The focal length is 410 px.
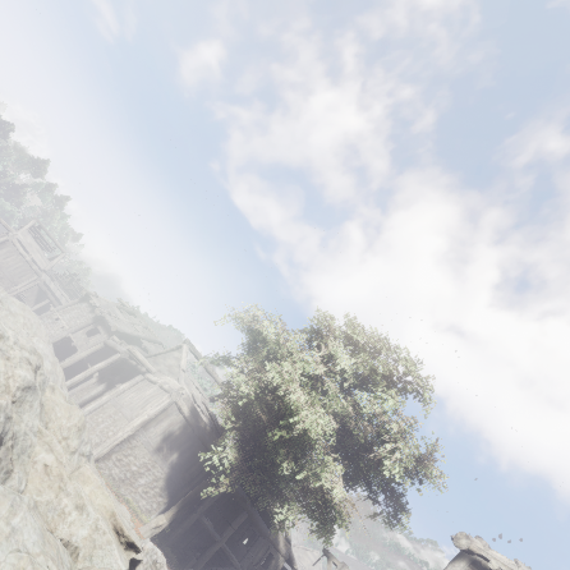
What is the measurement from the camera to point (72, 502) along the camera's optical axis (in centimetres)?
829

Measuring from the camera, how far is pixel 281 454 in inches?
515

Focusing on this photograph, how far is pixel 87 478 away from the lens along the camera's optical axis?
8922 millimetres

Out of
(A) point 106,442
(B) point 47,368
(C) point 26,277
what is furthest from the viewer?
(C) point 26,277

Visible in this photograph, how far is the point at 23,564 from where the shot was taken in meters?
5.12

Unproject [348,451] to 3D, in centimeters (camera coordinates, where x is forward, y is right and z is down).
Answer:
(1778, 277, 735)

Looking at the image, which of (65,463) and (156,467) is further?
(156,467)

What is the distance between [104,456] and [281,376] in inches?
460

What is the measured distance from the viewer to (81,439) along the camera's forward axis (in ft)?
36.7

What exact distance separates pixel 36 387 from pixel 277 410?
8.21 meters

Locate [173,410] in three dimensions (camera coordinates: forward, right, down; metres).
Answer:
(22.13, -6.11, 6.93)

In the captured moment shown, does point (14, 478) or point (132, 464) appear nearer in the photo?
point (14, 478)

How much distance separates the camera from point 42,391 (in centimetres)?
1086

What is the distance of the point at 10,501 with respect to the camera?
6.01m

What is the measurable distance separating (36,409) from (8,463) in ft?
6.16

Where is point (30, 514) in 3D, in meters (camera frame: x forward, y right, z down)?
(6.16, -3.91, 3.53)

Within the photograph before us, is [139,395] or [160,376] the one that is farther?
[160,376]

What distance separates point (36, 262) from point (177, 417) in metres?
34.7

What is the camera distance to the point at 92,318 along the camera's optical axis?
109 feet

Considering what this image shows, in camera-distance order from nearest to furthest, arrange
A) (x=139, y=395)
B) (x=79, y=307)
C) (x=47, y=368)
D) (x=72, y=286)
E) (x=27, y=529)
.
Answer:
1. (x=27, y=529)
2. (x=47, y=368)
3. (x=139, y=395)
4. (x=79, y=307)
5. (x=72, y=286)

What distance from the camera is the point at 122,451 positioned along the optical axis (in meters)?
20.4

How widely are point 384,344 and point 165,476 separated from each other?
13653 mm

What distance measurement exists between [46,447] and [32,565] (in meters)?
4.64
